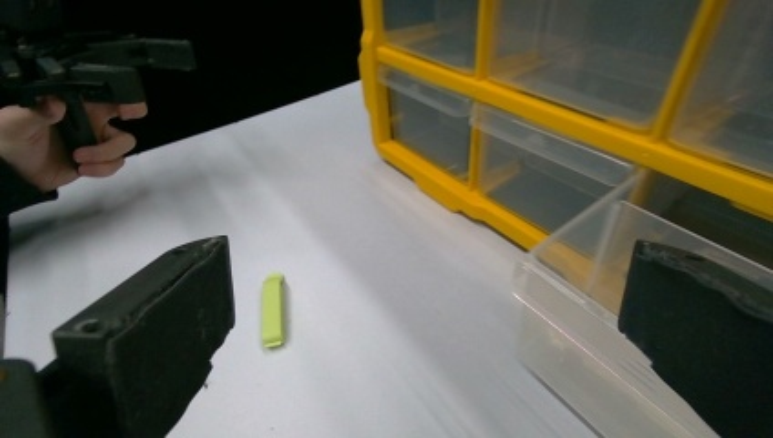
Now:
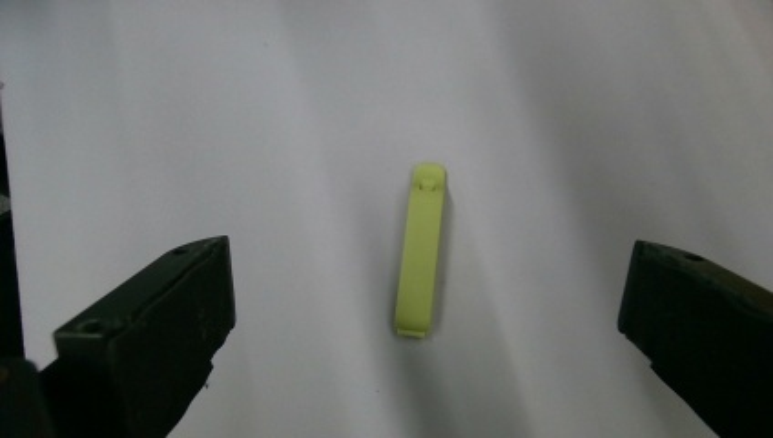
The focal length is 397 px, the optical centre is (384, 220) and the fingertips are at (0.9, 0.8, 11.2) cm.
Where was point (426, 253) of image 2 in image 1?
[274, 304]
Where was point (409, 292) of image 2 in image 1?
[268, 324]
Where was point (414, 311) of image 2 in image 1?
[272, 332]
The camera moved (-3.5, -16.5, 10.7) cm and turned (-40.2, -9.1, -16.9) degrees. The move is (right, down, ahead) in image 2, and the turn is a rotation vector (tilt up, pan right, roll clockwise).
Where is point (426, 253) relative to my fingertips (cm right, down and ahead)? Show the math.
In image 1: (274, 304)
Lens distortion: small
Corrected for the turn = (274, 304) rotated by (40.2, 9.1, 16.9) degrees = (355, -19)
Disparity in y = -19 - 253 = -272 px
Pixels from centre = -19 - 220 = -239 px
Depth = (focal length * move down - pixels from centre * move ahead) / disparity = (397 * (-16.5) - (-239) * 10.7) / (-272) = (-6550.5 - (-2557.3)) / (-272) = -3993.2 / (-272) = 14.7 cm
Right of the camera = (x - centre x) * depth / focal length = (426 - 384) * 14.7 / 397 = 1.6 cm
Down from the camera = (y - centre y) * depth / focal length = (253 - 220) * 14.7 / 397 = 1.2 cm
From the fingertips = (right, down, depth) - fingertips = (1.6, 1.2, 14.7) - (0.9, 0.8, 11.2) = (0.7, 0.4, 3.5) cm
Between the fingers? no
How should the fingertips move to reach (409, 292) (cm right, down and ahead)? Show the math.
In image 1: (268, 324)
Lens distortion: small
Corrected for the turn = (268, 324) rotated by (40.2, 9.1, 16.9) degrees = (346, 3)
Disparity in y = 3 - 292 = -289 px
Pixels from centre = 3 - 220 = -217 px
Depth = (focal length * move down - pixels from centre * move ahead) / disparity = (397 * (-16.5) - (-217) * 10.7) / (-289) = (-6550.5 - (-2321.9)) / (-289) = -4228.6 / (-289) = 14.6 cm
Right of the camera = (x - centre x) * depth / focal length = (409 - 384) * 14.6 / 397 = 0.9 cm
Down from the camera = (y - centre y) * depth / focal length = (292 - 220) * 14.6 / 397 = 2.6 cm
From the fingertips = (right, down, depth) - fingertips = (0.9, 2.6, 14.6) - (0.9, 0.8, 11.2) = (0.0, 1.8, 3.4) cm
Between the fingers? no
